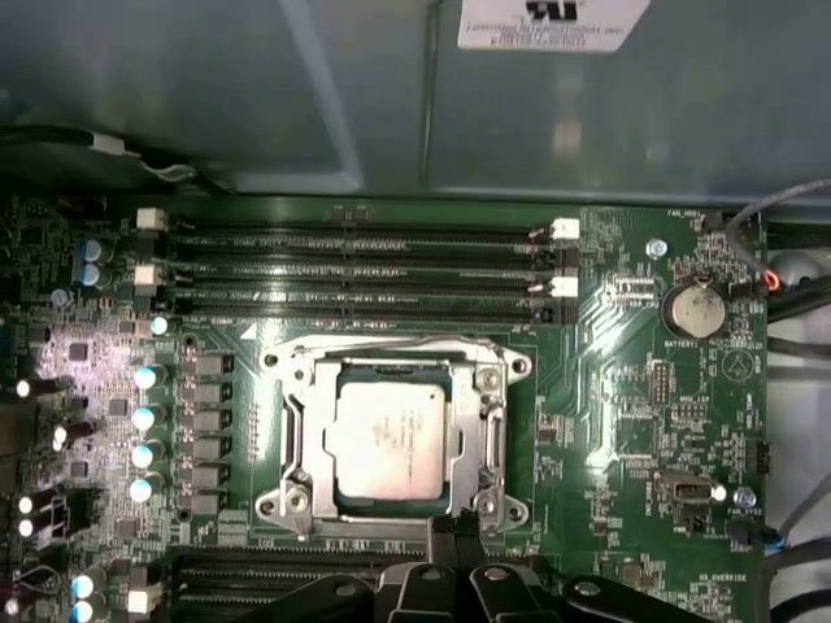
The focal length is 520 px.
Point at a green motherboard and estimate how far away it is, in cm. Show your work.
Position in the image: (613, 318)
Endpoints: (31, 409), (764, 409)
Span in pixels = 764 - 31 = 733 px
Real span ~ 28.1 cm
Depth = focal length * real span / span in pixels = 520 * 28.1 / 733 = 19.9 cm
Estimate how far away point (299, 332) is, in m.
0.196
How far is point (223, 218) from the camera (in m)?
0.196
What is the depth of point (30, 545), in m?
0.193
